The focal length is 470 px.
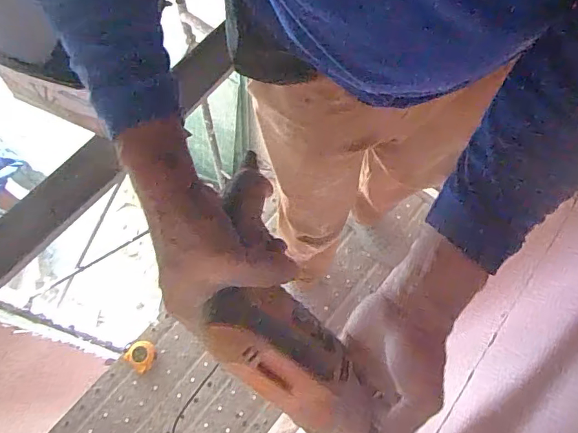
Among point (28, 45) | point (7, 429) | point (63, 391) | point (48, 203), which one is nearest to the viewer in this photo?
point (28, 45)

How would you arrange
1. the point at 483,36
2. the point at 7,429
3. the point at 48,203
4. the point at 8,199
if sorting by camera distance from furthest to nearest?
the point at 8,199 > the point at 7,429 > the point at 48,203 > the point at 483,36

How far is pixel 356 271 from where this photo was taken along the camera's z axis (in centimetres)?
137.7

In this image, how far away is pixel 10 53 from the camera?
454mm

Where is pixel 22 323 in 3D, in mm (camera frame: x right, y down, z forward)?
(-673, 270, 1194)

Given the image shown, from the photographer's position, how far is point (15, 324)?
1171 millimetres

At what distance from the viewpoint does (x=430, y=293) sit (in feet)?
1.233

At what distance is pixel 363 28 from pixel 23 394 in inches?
55.04

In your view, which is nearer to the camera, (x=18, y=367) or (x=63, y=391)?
(x=18, y=367)

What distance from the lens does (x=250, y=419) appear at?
116.4 centimetres

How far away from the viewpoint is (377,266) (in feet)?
4.514

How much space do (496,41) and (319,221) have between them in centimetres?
50.1

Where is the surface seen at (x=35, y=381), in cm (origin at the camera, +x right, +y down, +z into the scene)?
(-72.0, 46.9, 134.3)

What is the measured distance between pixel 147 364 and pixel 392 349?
948 mm

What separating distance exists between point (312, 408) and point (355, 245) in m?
1.044

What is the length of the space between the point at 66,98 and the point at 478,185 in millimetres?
396

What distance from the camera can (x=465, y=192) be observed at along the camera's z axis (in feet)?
1.210

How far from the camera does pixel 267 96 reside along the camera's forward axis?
584 mm

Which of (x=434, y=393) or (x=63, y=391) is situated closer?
(x=434, y=393)

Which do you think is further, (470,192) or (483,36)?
(470,192)

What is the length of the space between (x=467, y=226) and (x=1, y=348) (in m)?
1.175

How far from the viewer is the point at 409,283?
0.391 m

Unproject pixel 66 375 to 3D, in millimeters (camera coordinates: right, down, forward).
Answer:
(-700, 499, 1488)
